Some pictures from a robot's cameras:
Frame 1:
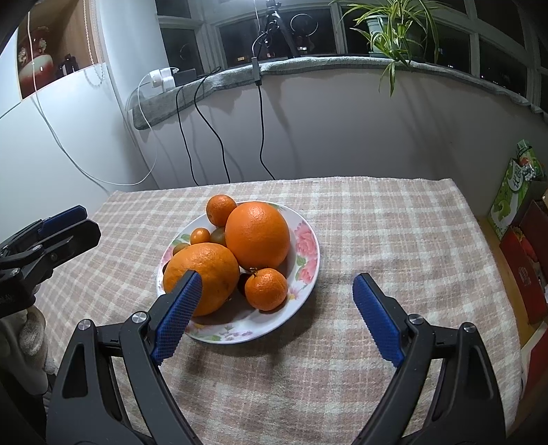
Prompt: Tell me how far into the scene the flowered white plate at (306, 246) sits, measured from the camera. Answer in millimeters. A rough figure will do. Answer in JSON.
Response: {"estimate_mm": 213}

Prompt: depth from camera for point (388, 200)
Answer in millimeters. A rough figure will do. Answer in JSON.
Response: {"estimate_mm": 277}

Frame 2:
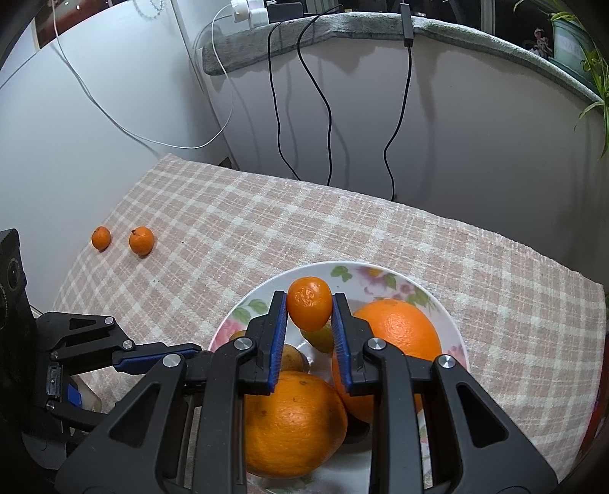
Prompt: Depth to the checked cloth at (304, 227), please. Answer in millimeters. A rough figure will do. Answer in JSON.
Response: {"estimate_mm": 240}

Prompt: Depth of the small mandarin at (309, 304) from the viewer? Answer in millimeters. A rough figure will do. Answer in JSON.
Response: {"estimate_mm": 111}

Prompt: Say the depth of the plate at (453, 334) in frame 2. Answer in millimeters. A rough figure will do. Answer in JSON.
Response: {"estimate_mm": 124}

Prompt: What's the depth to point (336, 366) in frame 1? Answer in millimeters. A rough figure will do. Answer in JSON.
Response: {"estimate_mm": 142}

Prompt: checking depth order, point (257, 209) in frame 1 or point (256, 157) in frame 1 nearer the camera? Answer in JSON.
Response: {"estimate": "point (257, 209) in frame 1"}

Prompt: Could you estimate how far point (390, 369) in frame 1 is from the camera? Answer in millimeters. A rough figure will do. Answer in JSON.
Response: {"estimate_mm": 127}

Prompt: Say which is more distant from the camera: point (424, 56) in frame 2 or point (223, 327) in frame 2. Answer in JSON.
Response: {"estimate": "point (424, 56) in frame 2"}

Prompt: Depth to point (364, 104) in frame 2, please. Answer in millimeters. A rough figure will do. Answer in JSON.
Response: {"estimate_mm": 329}

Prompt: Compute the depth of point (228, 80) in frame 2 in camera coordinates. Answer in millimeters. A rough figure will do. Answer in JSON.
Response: {"estimate_mm": 399}

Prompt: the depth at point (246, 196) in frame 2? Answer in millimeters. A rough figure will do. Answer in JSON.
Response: {"estimate_mm": 284}

